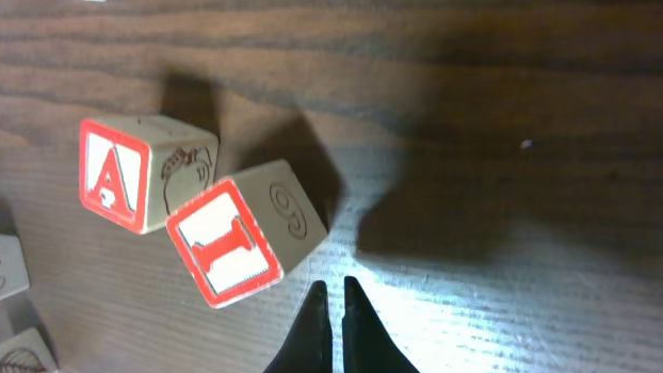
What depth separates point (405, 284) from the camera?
4.25 inches

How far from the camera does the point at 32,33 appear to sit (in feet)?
0.479

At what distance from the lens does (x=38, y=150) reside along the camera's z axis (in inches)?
6.34

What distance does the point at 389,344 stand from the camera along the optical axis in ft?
0.204

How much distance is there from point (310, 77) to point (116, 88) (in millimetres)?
85

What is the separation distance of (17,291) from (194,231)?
166 millimetres

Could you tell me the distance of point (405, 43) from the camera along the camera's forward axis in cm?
9.3

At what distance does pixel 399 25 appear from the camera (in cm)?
9.3

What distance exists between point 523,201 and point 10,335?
0.286 m

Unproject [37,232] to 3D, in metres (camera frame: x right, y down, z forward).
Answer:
(-0.153, 0.024, 0.175)

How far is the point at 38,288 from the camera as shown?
185 millimetres

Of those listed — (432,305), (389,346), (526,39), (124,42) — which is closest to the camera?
(389,346)

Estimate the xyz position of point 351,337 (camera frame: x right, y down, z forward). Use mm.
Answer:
(4, 30, 69)

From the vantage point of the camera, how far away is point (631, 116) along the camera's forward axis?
80 mm

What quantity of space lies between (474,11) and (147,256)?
0.151m

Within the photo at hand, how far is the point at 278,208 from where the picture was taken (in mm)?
95

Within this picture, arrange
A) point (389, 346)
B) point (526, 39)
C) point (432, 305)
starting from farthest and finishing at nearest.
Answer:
point (432, 305) > point (526, 39) > point (389, 346)

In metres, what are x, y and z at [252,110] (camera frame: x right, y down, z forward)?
(-0.027, -0.025, 0.115)

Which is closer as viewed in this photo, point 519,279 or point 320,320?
point 320,320

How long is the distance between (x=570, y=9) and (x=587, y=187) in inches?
1.66

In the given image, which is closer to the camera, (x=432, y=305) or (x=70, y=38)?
(x=432, y=305)

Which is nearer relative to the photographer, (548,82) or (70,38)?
(548,82)
